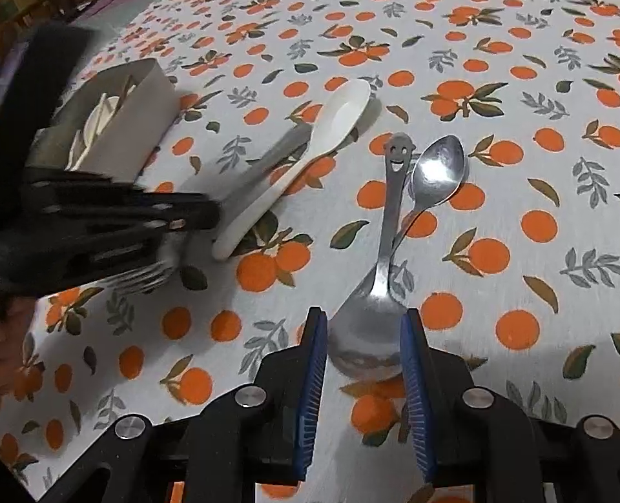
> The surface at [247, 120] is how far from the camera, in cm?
30.8 centimetres.
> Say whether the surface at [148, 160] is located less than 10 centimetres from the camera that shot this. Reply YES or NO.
NO.
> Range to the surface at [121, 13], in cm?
68.0 centimetres.
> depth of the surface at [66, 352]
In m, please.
0.242 metres.
